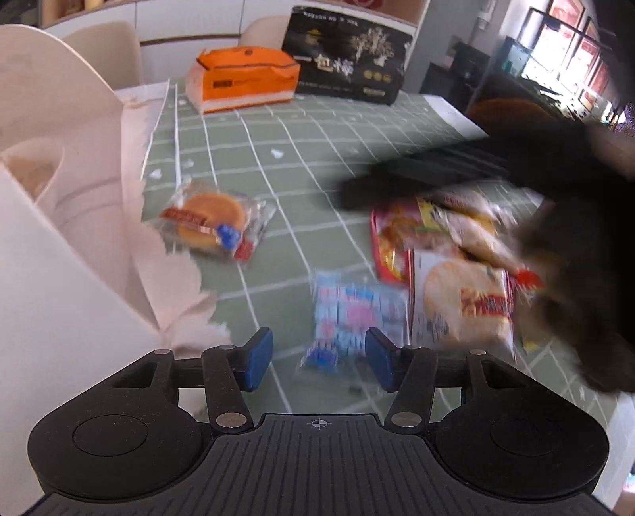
the orange tissue pack near (245, 74) camera range (centimetres):
34.5
distance from camera to the blue-and-pink packet near (353, 314) (centimetres):
21.2
the black package near (349, 58) depth (centimetres):
44.2
closer one (the rice cracker packet near (464, 305), the green checked tablecloth near (301, 151)):
rice cracker packet
distant one of the red-yellow packet near (393, 241), point (111, 474):
red-yellow packet near (393, 241)
nearest to cam (point (150, 292)|point (561, 358)):
point (150, 292)
